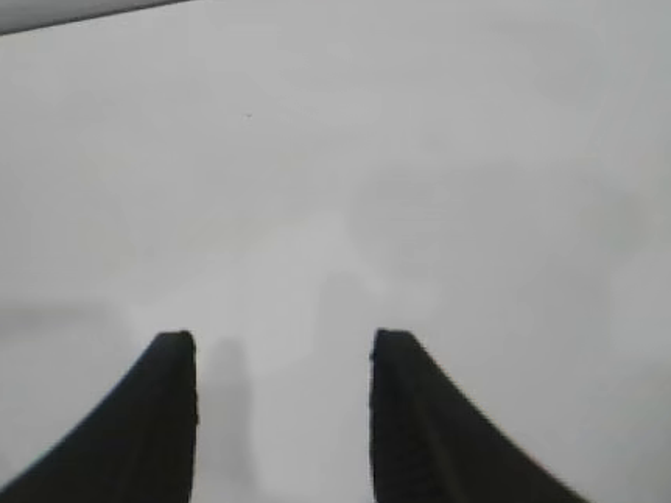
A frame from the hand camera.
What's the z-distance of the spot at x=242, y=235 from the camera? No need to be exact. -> 25 cm
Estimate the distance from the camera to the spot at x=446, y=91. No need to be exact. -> 28 cm
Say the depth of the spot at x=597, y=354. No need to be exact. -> 27 cm
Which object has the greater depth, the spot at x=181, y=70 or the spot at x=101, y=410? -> The spot at x=181, y=70
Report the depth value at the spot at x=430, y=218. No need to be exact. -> 27 cm
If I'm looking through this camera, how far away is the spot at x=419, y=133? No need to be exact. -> 28 cm
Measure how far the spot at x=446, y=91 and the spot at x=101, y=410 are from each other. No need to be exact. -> 21 cm
